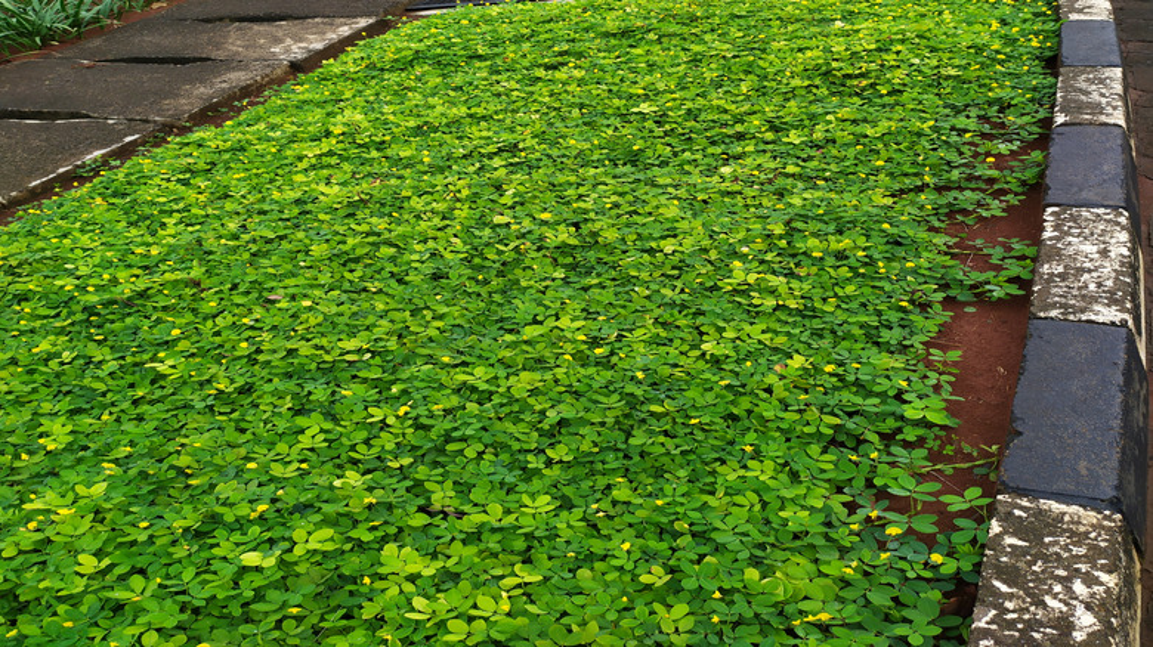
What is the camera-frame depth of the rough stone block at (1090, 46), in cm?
450.8
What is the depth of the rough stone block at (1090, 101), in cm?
391.0
